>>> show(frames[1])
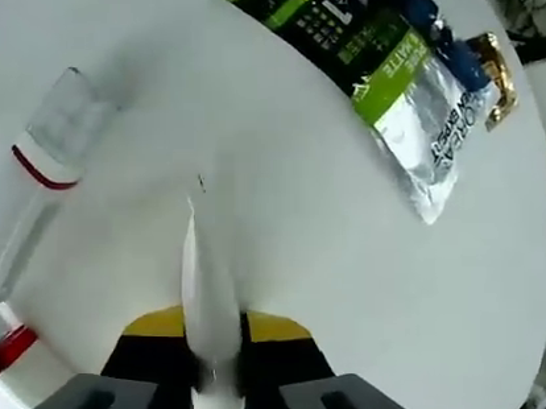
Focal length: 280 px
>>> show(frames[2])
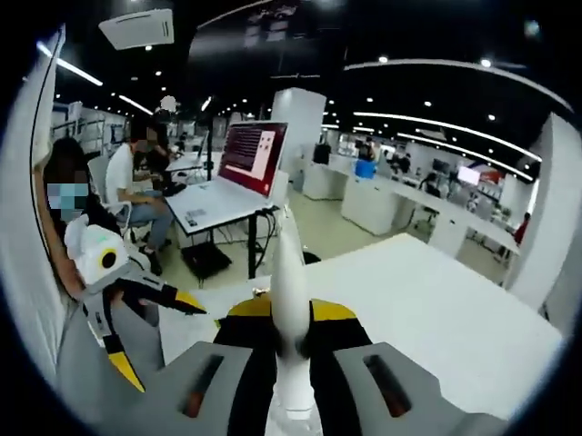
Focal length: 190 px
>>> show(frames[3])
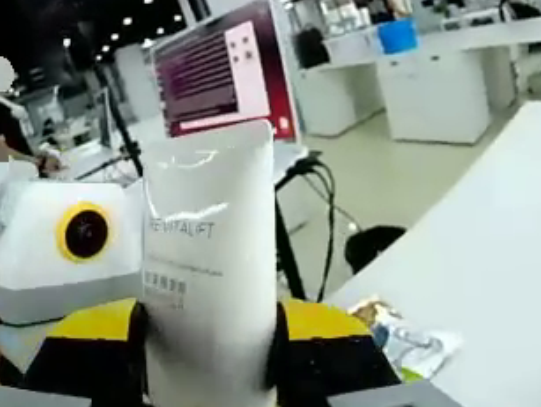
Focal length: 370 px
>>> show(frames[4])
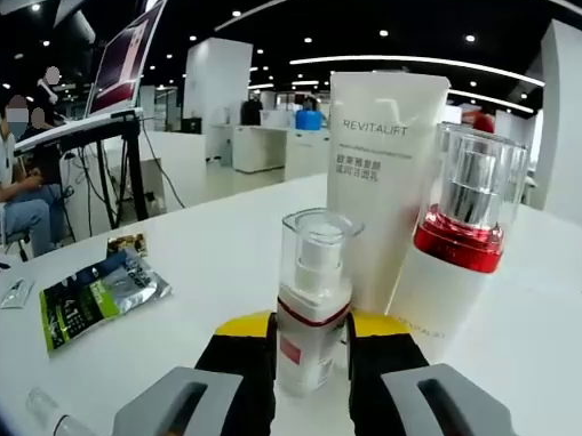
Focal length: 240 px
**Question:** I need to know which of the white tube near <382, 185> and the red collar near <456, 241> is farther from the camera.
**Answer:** The white tube.

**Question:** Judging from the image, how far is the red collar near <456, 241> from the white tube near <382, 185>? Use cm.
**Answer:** Roughly 4.0 cm.

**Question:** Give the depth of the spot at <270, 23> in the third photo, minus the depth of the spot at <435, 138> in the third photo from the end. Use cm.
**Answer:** -354.5 cm.

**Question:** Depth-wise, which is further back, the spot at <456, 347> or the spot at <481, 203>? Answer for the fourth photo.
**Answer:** The spot at <456, 347>.

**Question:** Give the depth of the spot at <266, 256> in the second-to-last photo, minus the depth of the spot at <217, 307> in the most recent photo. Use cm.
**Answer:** -10.9 cm.

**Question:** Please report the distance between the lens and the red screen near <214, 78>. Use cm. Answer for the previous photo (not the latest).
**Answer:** Roughly 60.1 cm.

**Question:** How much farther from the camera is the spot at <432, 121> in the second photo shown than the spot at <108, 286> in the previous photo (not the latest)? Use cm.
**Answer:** 325.8 cm.

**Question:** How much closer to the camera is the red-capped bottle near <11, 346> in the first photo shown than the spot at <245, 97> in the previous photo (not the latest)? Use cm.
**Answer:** 48.7 cm.

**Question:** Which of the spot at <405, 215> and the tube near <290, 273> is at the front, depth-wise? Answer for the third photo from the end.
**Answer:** The tube near <290, 273>.

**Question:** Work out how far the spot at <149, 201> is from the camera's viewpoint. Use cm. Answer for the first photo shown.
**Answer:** Roughly 10.8 cm.

